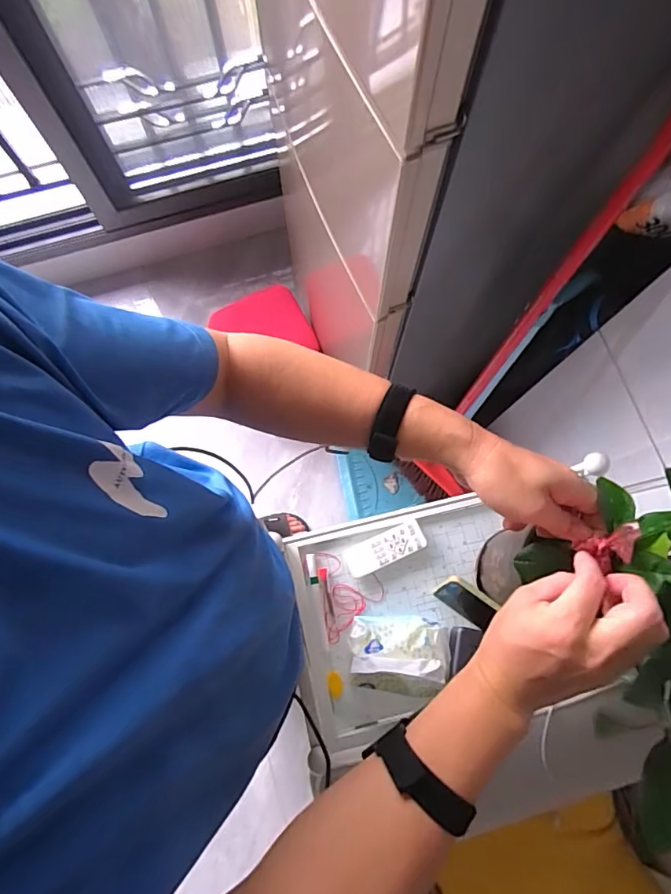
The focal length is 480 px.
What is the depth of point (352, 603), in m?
0.683
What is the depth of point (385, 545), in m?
0.694
